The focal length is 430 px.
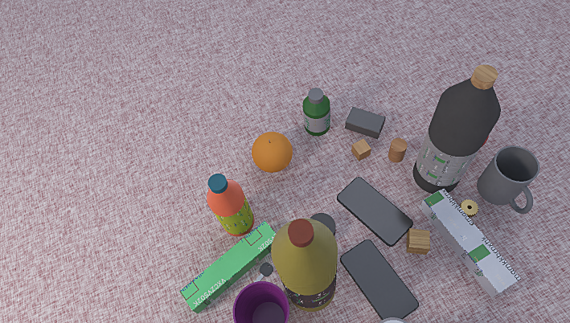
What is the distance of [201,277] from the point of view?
2.490ft

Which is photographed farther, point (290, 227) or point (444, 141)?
point (444, 141)

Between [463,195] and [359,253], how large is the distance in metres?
0.233

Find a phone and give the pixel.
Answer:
[375, 211]

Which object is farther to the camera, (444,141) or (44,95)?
(44,95)

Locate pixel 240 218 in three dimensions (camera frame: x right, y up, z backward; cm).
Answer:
(-7.9, -10.2, -75.9)

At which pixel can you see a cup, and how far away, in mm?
[260, 308], 758 mm

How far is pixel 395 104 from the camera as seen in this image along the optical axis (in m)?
0.934

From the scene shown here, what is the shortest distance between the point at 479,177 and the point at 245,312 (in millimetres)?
500

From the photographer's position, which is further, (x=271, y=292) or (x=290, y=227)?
(x=271, y=292)

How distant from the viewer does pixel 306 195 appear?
853 millimetres

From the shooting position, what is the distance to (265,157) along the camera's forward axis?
825 millimetres

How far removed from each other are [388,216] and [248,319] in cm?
31.5

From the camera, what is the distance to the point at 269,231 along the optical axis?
0.787 meters

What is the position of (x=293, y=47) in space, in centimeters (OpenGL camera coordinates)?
(2.1, 27.9, -103.6)

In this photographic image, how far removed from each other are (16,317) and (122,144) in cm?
39.0

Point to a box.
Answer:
[469, 243]

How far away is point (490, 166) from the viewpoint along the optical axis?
0.763 m

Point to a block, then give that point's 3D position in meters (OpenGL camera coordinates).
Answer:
[361, 149], at (0.153, 0.023, -0.858)

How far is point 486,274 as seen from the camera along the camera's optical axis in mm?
717

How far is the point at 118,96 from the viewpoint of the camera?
1.016 metres
